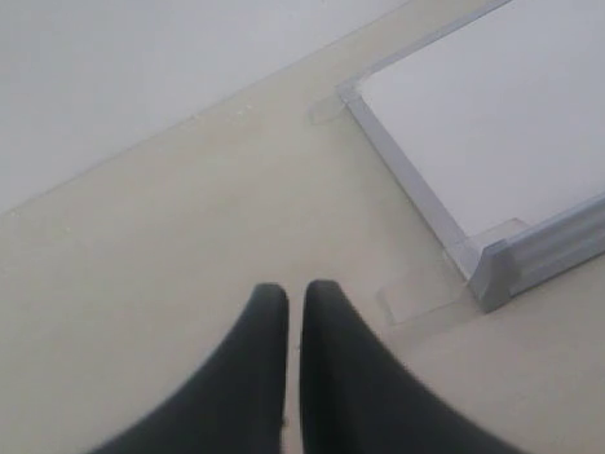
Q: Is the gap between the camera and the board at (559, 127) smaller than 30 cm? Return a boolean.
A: false
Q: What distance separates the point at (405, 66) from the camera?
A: 53.6 cm
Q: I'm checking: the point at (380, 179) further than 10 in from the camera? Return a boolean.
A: true
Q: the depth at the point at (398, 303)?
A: 36.8 cm
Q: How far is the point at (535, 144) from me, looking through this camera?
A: 39.1 cm
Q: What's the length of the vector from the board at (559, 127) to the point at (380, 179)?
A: 12.3 cm
